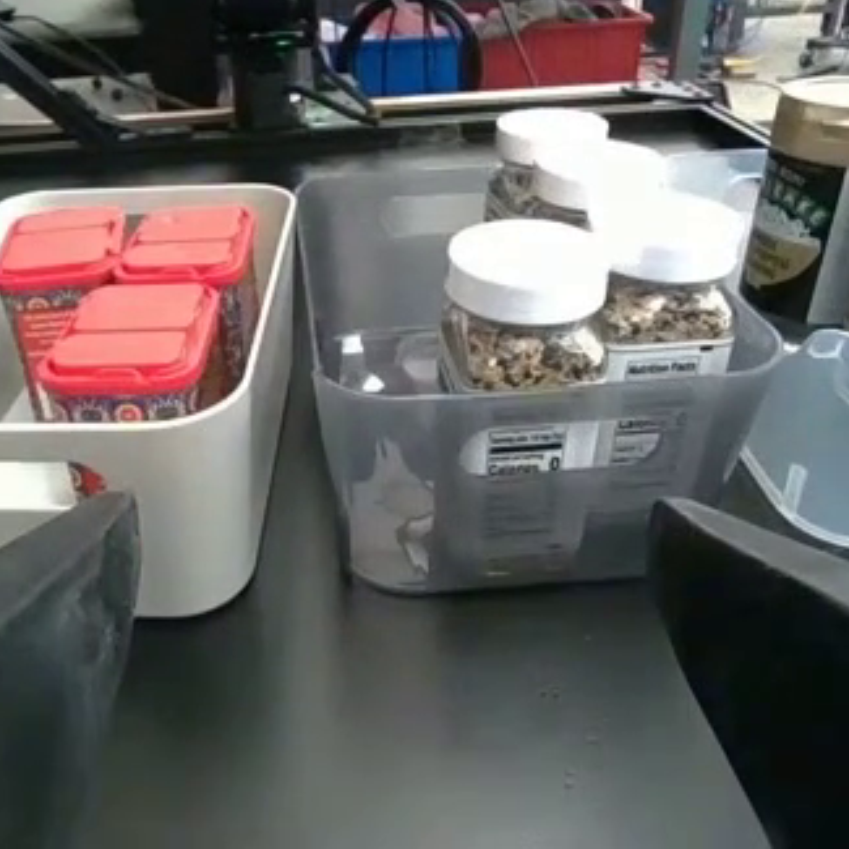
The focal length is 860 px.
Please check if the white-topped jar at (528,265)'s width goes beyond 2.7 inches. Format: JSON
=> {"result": false}
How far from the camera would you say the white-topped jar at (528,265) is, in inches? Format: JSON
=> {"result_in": 9.2}
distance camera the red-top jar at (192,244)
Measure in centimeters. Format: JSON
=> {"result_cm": 33.6}
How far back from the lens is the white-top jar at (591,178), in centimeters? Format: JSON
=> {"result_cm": 29.3}
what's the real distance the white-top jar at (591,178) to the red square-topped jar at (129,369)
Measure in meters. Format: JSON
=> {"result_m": 0.168}
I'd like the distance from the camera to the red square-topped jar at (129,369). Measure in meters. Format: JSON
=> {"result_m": 0.253}
